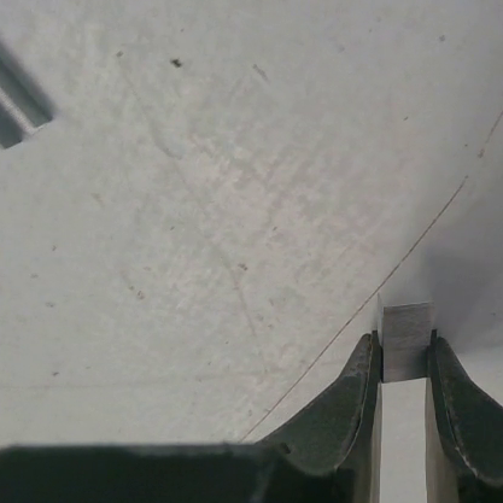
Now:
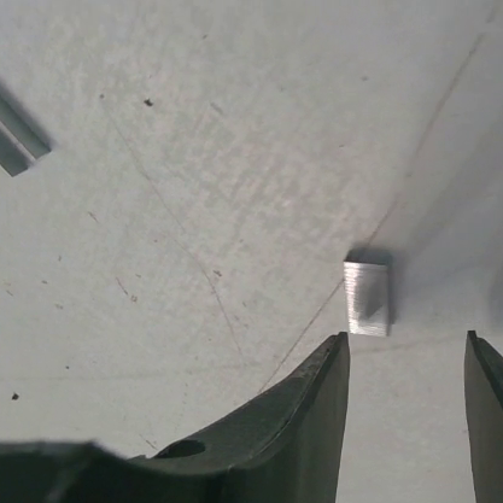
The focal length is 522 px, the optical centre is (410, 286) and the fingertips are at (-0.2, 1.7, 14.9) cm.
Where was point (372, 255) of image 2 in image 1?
[426, 246]
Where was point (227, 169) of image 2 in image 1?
[265, 144]
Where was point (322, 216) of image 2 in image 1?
[374, 201]
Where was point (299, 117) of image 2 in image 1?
[358, 84]
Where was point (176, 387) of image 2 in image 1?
[183, 396]
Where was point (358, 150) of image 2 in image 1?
[425, 123]
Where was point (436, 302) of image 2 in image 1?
[495, 302]
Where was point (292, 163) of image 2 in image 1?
[344, 138]
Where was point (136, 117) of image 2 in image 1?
[160, 80]
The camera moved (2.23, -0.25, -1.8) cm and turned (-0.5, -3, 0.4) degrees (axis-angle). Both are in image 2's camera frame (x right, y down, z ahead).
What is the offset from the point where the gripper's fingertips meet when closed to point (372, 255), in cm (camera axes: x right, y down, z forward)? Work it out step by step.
In image 1: (426, 246)
Lens distortion: small
Without the rotation = (426, 246) rotated by (0.5, 3, -0.4) degrees = (453, 241)
Disparity in x = 453 - 372 = 81 px
Pixels from centre = 453 - 410 = 43 px
Depth = (focal length * move right - pixels from centre * move ahead) / disparity = (522 * 2.23 - 43 * (-1.8)) / 81 = (1164.06 - (-77.4)) / 81 = 1241.46 / 81 = 15.3 cm
Right of the camera = (x - centre x) * depth / focal length = (372 - 410) * 15.3 / 522 = -1.1 cm
Down from the camera = (y - centre y) * depth / focal length = (255 - 286) * 15.3 / 522 = -0.9 cm
From the fingertips = (right, down, depth) - fingertips = (-1.1, -0.9, 15.3) - (-0.2, 1.7, 14.9) = (-0.9, -2.6, 0.4) cm
Between the fingers? no
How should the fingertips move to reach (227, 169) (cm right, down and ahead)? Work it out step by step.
In image 1: (265, 144)
Lens distortion: small
Without the rotation = (265, 144) rotated by (0.5, 3, -0.4) degrees = (293, 142)
Disparity in x = 293 - 227 = 66 px
Pixels from centre = 293 - 410 = -117 px
Depth = (focal length * move right - pixels from centre * move ahead) / disparity = (522 * 2.23 - (-117) * (-1.8)) / 66 = (1164.06 - 210.6) / 66 = 953.46 / 66 = 14.4 cm
Right of the camera = (x - centre x) * depth / focal length = (227 - 410) * 14.4 / 522 = -5.0 cm
Down from the camera = (y - centre y) * depth / focal length = (169 - 286) * 14.4 / 522 = -3.2 cm
From the fingertips = (right, down, depth) - fingertips = (-5.0, -3.2, 14.4) - (-0.2, 1.7, 14.9) = (-4.8, -4.9, -0.5) cm
Between the fingers? no
